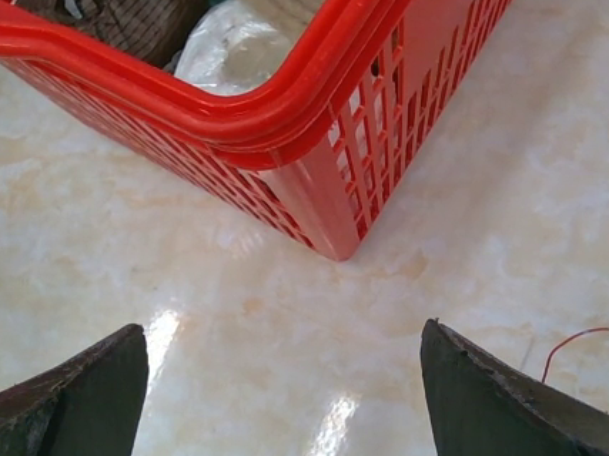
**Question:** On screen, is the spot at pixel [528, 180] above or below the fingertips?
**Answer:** Above.

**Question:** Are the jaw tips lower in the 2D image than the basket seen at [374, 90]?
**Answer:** Yes.

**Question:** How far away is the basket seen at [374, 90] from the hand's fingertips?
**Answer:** 11.7 cm.

